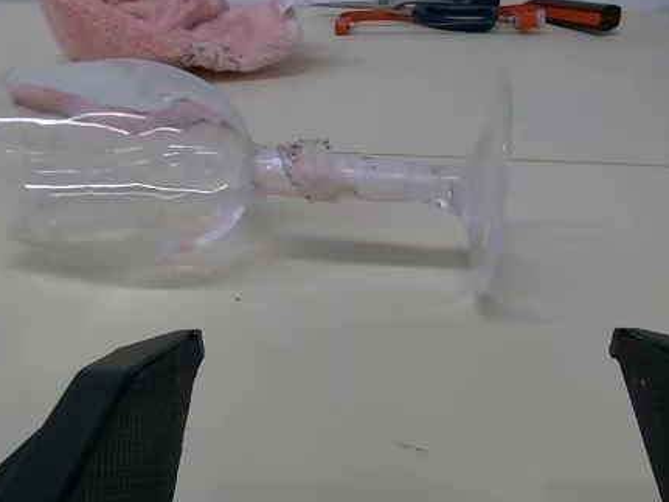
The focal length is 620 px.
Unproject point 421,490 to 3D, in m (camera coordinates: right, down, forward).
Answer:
(0.020, 0.056, 0.139)

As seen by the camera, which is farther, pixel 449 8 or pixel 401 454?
pixel 449 8

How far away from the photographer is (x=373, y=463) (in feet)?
0.481

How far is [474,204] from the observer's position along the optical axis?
205mm

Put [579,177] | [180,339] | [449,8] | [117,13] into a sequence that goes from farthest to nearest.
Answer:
[449,8] > [117,13] > [579,177] > [180,339]

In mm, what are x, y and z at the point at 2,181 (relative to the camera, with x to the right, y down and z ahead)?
(-111, -23, 209)

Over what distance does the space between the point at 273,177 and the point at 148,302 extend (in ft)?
0.196

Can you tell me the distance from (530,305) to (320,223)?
9.0cm

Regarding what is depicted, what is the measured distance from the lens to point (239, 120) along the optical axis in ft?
0.706

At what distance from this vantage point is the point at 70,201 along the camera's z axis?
8.19 inches

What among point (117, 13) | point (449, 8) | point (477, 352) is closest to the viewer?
point (477, 352)

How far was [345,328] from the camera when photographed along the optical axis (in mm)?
197

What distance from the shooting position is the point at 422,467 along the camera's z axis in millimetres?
146

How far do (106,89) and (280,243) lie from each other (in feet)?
0.267

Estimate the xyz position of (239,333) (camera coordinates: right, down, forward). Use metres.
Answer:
(-0.030, 0.027, 0.196)

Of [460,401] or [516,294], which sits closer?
[460,401]

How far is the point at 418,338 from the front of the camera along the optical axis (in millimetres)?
192

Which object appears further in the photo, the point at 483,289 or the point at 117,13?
the point at 117,13

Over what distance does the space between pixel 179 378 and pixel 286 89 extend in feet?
1.098

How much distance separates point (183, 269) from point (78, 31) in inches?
10.63

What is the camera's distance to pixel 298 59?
0.462 m

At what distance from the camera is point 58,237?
0.700 ft

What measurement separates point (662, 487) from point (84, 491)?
0.255ft
